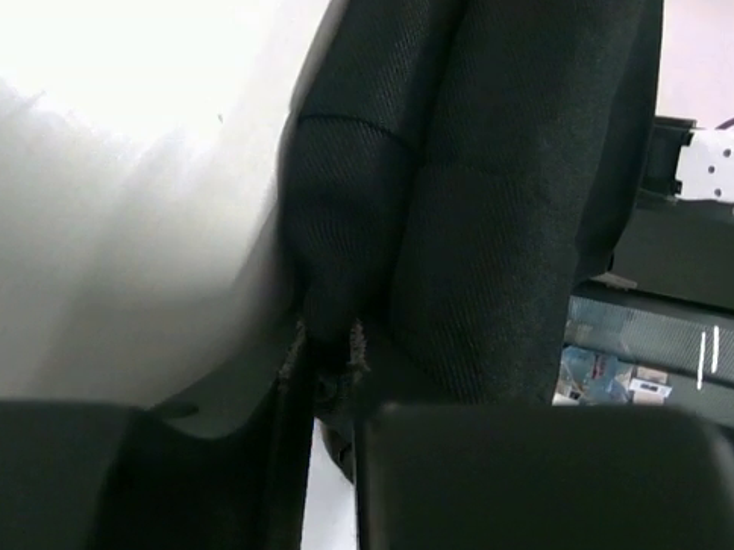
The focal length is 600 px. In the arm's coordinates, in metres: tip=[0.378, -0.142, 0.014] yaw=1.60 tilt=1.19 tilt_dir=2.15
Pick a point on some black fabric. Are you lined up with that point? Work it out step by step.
Black fabric: at (469, 147)
Where the gripper would land if lowered vertically: (332, 296)
Error right in the picture ≈ 0.006 m
Error up in the picture ≈ 0.040 m
Picture right, in the arm's axes = (cos(yaw), sin(yaw)) = (cos(1.60), sin(1.60)) = (-0.029, 1.000)
Picture up, in the arm's axes = (-sin(yaw), cos(yaw)) = (-1.000, -0.029)
Move = error right · picture right + error up · picture up = 0.006 · (-0.029, 1.000) + 0.040 · (-1.000, -0.029) = (-0.040, 0.005) m
Goal = tip + move = (0.378, -0.142) + (-0.040, 0.005) = (0.338, -0.137) m
Distance to move = √((-0.040)² + 0.005²) = 0.040 m
Lined up (within 0.02 m)? 0.040 ≥ 0.02, so no
